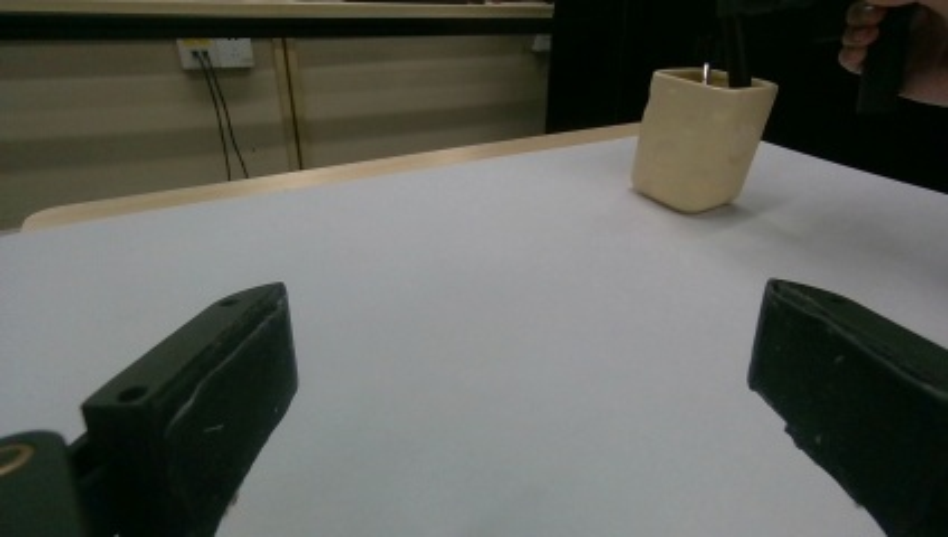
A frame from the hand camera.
- Before I pick it up, is the beige cup wider than 20 cm?
[A] No [B] Yes
- A
- Compute the depth of the beige cup in camera coordinates.
[A] 38.6 cm [B] 25.0 cm [C] 16.2 cm [D] 10.5 cm
- A
